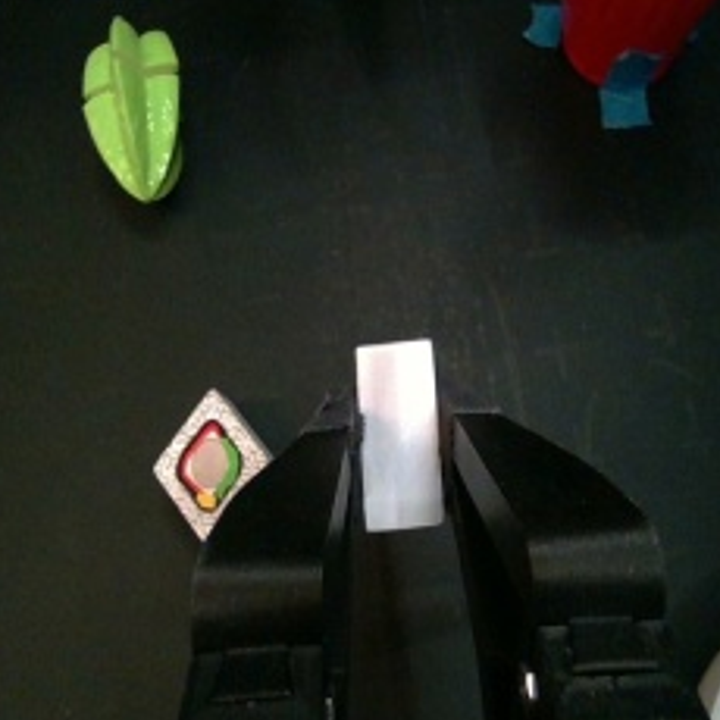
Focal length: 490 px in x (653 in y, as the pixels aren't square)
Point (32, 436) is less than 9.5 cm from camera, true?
No.
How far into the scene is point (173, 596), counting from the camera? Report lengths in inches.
8.4 in.
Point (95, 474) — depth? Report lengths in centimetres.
22.8 cm.
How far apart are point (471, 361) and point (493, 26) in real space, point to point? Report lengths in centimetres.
15.7 cm.
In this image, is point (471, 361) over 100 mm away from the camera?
Yes.
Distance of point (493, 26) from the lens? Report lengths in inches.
11.0 in.
